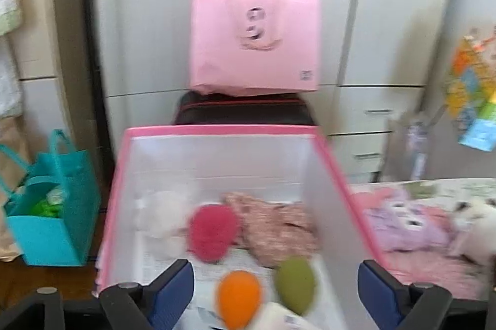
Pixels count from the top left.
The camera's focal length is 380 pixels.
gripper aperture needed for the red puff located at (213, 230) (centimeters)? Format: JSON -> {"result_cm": 6.2}
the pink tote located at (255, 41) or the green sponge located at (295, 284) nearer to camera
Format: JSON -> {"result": "green sponge"}
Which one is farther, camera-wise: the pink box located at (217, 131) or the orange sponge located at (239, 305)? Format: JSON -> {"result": "pink box"}
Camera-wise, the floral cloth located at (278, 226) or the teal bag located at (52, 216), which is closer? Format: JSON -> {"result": "floral cloth"}
